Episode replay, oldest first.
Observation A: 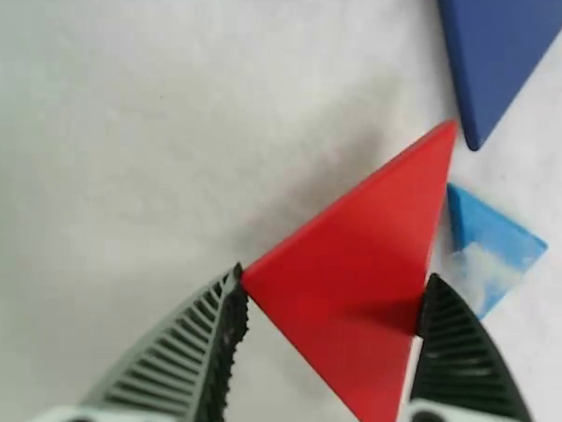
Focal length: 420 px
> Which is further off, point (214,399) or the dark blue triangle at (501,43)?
the dark blue triangle at (501,43)
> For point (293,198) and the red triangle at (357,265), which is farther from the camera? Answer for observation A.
point (293,198)
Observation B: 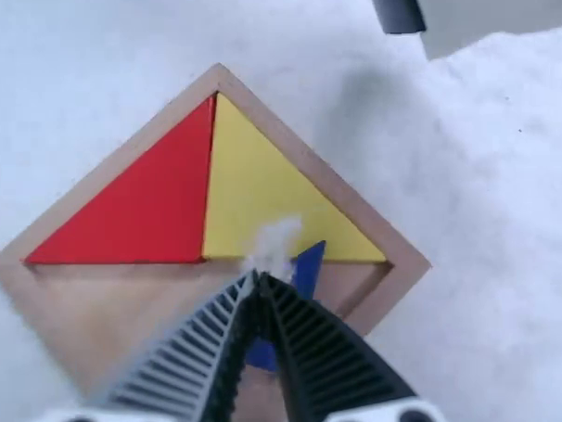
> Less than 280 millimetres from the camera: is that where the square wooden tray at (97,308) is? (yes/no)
yes
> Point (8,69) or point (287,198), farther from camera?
point (8,69)
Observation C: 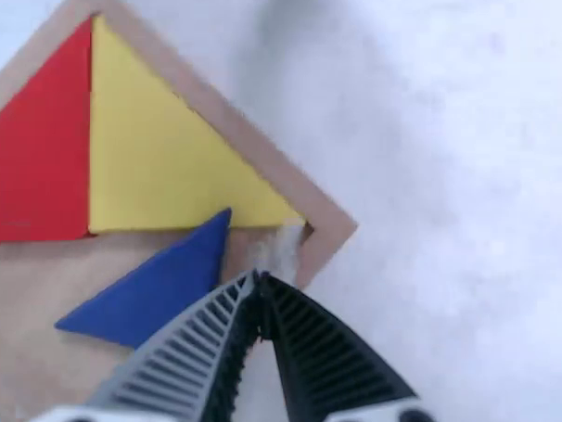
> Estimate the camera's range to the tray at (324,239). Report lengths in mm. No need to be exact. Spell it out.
one hundred thirty-nine millimetres
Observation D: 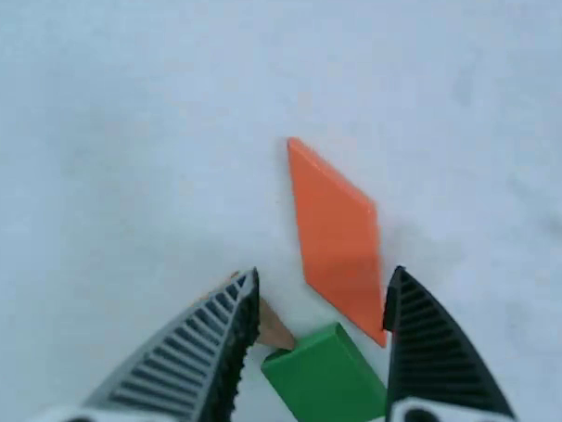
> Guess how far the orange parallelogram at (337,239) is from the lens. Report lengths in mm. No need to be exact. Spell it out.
one hundred thirty-two millimetres
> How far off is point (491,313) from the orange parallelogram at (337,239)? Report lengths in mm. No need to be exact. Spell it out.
fifty-four millimetres
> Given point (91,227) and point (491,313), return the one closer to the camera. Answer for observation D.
point (491,313)
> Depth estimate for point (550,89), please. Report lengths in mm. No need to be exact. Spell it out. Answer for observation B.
one hundred seventy-eight millimetres
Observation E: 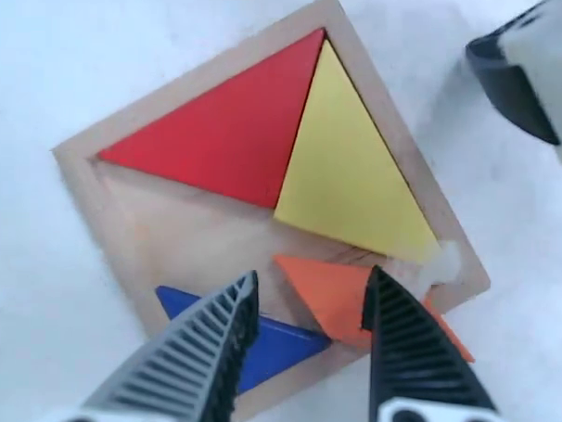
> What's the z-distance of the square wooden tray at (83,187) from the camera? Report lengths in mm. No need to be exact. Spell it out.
one hundred sixty-five millimetres
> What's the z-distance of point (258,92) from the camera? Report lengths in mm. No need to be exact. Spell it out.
one hundred fifty-nine millimetres
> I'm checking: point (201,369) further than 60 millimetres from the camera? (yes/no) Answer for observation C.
yes
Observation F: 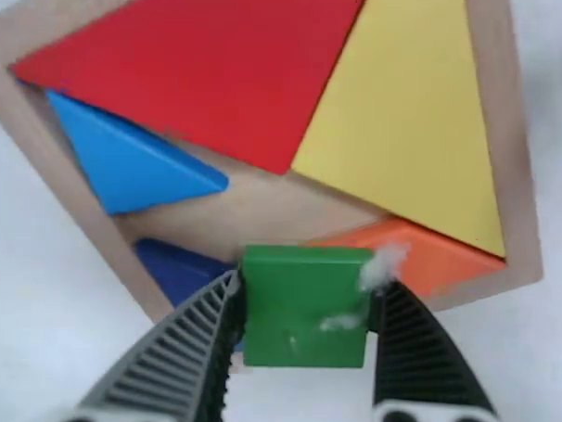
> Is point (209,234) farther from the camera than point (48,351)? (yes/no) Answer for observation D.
no
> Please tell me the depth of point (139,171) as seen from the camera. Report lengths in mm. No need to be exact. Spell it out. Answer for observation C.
one hundred forty-one millimetres
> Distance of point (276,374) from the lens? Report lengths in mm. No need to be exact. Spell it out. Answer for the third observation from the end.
one hundred fifty-two millimetres
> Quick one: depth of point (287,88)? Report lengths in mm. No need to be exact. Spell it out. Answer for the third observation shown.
one hundred forty-eight millimetres
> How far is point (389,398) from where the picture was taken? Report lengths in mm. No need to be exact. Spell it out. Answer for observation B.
eighty-one millimetres
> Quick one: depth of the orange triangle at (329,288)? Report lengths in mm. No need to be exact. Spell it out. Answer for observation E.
one hundred fifty-nine millimetres
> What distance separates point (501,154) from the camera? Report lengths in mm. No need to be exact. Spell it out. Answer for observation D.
one hundred twenty-one millimetres
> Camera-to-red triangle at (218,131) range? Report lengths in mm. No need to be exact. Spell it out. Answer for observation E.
one hundred sixty millimetres
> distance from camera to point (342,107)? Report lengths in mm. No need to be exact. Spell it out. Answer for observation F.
one hundred two millimetres
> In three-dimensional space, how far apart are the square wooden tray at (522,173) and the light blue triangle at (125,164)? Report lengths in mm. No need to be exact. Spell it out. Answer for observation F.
one hundred five millimetres
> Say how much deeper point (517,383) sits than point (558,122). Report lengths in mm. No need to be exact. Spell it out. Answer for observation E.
fifty-three millimetres
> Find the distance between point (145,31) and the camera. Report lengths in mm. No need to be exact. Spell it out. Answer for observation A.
one hundred sixteen millimetres
